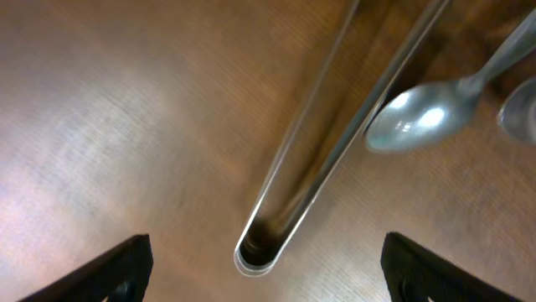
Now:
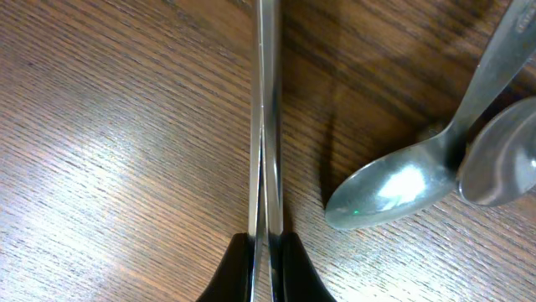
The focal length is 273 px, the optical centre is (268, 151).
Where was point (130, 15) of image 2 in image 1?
out of view
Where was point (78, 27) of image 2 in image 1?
out of view
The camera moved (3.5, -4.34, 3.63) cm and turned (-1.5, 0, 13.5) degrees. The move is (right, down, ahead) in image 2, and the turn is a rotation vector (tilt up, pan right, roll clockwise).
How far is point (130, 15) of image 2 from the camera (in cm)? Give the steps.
In image 1: out of view, so can't triangulate
Depth by eye ≈ 8.0 cm
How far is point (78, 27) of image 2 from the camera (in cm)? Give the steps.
In image 1: out of view, so can't triangulate
Depth by eye ≈ 8.4 cm
